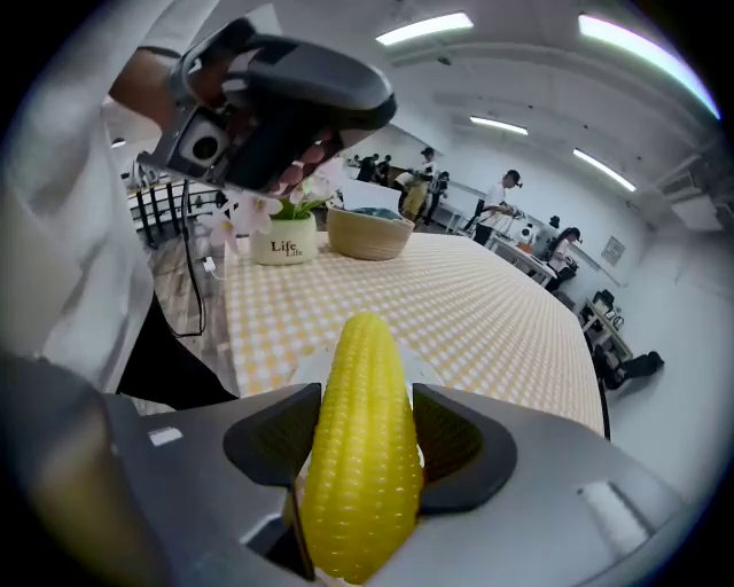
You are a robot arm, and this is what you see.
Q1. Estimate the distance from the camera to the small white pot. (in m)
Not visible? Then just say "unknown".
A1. 0.260

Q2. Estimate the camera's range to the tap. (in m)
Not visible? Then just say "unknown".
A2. unknown

